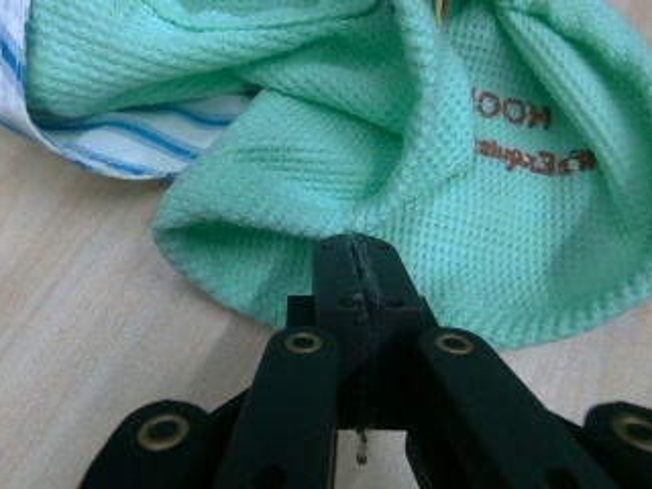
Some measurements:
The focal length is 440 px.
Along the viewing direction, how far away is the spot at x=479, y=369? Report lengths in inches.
Close to 2.5 inches.
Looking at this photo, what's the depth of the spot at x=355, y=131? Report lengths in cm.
I'd estimate 11.8 centimetres.
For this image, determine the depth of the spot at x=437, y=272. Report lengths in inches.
Roughly 4.1 inches from the viewpoint.
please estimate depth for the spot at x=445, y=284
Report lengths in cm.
Around 10.3 centimetres.
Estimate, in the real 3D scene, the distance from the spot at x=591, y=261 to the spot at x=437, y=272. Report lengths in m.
Roughly 0.046 metres.
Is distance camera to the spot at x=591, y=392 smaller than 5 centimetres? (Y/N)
N
